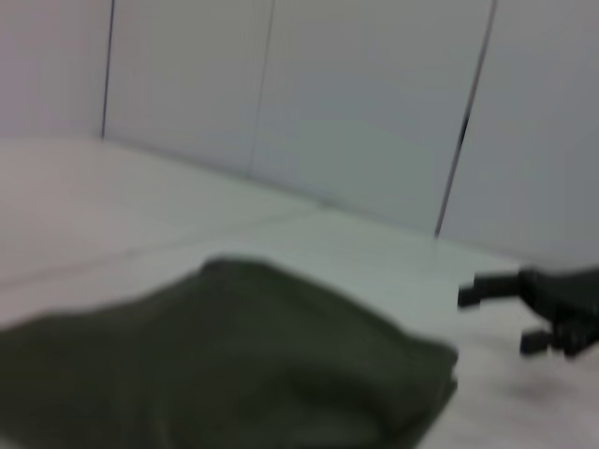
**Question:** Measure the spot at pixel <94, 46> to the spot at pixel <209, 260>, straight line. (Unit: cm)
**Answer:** 74 cm.

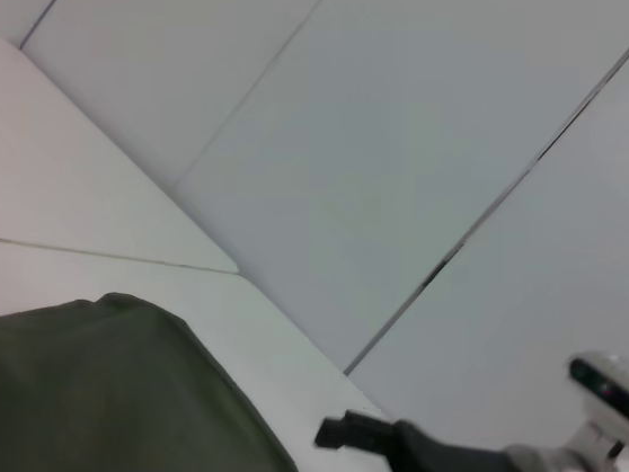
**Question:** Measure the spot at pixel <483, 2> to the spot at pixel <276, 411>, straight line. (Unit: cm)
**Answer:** 54 cm.

